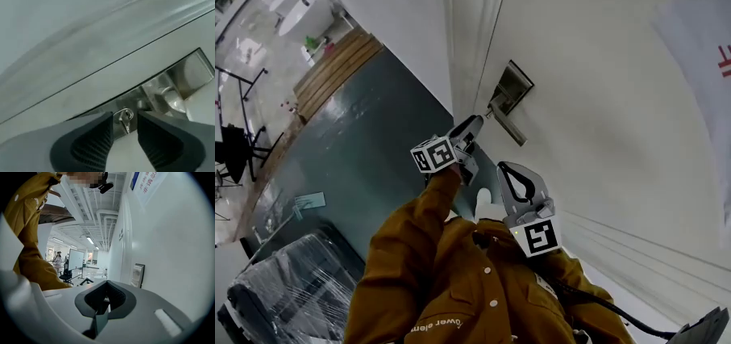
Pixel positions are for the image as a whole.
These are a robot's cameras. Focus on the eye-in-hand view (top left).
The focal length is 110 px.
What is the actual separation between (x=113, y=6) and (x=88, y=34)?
8.3cm

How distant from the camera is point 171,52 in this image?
0.18 m

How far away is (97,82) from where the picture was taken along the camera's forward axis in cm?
20.1

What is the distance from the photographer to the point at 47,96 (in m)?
0.22

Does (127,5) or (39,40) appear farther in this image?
(39,40)

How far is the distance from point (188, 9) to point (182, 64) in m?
0.14

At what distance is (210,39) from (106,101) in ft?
0.85

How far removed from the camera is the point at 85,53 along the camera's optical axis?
7.91 inches

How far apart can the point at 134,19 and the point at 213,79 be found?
208 mm

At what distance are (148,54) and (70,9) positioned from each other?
219 millimetres

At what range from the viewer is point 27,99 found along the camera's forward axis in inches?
8.99

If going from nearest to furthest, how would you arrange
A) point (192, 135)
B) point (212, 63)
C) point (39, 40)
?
point (192, 135) < point (212, 63) < point (39, 40)

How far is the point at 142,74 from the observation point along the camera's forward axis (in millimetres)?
186

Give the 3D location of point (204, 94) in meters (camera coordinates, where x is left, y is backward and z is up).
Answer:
(-0.183, -0.163, -0.025)

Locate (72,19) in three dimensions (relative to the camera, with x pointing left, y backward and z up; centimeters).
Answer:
(8.3, -21.0, 14.7)

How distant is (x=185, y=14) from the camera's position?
16.8cm

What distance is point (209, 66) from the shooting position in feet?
0.52

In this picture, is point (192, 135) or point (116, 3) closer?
point (192, 135)

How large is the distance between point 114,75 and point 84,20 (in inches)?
5.25

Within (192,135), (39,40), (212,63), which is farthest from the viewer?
(39,40)

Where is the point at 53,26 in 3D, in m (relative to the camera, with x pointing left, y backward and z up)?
(0.135, -0.223, 0.136)

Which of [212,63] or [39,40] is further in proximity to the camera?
[39,40]

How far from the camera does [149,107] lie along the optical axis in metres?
0.18
